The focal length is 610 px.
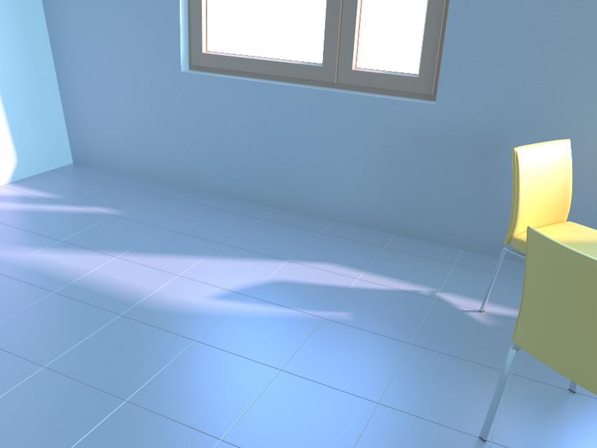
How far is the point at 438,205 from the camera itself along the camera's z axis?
311cm

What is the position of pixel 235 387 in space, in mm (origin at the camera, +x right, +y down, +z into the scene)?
(-208, 538, 2023)

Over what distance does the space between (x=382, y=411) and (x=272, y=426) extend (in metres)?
0.36

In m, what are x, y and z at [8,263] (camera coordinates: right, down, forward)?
(-1.31, 0.18, 2.73)

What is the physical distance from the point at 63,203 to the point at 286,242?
1337 millimetres

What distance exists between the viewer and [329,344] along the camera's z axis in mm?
2281

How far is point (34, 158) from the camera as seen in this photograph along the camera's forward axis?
12.5 feet

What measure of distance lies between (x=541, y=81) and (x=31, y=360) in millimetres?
2358

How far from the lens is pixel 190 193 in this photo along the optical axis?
369 cm

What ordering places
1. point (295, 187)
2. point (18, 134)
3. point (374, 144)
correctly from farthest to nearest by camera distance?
point (18, 134)
point (295, 187)
point (374, 144)

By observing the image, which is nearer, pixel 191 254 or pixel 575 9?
pixel 575 9

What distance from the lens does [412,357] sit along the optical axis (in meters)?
2.24

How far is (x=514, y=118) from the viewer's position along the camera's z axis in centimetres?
281

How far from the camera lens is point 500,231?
301 cm

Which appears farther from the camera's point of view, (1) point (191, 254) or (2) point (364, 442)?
(1) point (191, 254)

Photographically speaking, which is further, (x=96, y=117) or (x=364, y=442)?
(x=96, y=117)

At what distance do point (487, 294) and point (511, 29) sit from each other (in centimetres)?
116

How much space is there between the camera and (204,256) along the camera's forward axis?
2.91 m

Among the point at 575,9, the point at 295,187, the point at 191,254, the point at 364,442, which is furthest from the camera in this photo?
the point at 295,187

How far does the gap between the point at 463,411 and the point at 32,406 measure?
1356 mm

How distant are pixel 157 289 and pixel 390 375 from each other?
1052 millimetres

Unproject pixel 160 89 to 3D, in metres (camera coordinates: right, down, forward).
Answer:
(-0.82, -0.80, 3.60)

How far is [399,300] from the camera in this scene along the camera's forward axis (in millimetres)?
2621
